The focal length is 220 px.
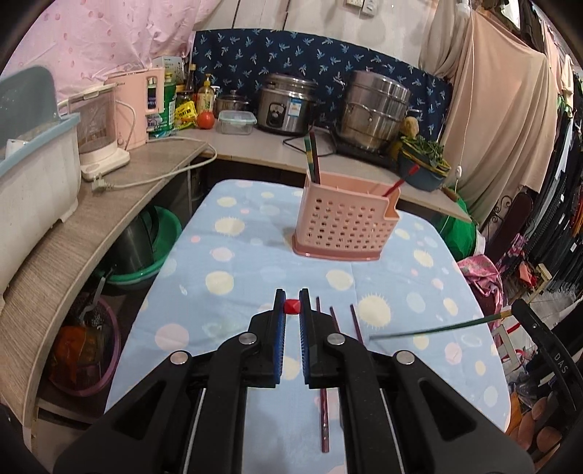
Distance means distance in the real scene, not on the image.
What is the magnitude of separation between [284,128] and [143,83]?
1.898ft

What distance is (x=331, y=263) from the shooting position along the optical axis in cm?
41.0

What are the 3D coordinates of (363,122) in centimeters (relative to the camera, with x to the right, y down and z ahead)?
(27.0, -43.0, 73.7)

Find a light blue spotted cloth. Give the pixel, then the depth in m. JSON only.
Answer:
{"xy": [237, 263], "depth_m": 0.369}

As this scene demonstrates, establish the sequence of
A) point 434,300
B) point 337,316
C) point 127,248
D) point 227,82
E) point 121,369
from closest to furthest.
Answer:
1. point 121,369
2. point 337,316
3. point 434,300
4. point 127,248
5. point 227,82

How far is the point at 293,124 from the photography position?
84.3 centimetres

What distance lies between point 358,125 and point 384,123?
10.1 cm

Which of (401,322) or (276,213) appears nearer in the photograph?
(401,322)

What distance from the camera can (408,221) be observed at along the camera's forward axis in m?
0.606

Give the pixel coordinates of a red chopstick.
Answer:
(292,306)

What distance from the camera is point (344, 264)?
1.359ft

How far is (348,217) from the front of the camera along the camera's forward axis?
36.1 centimetres

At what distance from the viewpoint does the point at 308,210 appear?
1.178 ft

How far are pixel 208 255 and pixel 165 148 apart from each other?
39.6cm

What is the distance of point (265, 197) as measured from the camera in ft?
1.797

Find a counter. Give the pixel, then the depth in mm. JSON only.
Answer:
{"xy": [109, 197], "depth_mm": 326}

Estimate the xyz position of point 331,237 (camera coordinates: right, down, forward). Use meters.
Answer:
(0.070, 0.002, 0.394)

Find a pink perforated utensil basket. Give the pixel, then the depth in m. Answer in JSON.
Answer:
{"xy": [344, 224], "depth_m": 0.371}

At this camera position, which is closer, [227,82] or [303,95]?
[303,95]

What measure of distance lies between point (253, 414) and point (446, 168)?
94.1 centimetres

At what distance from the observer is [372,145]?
80.0cm
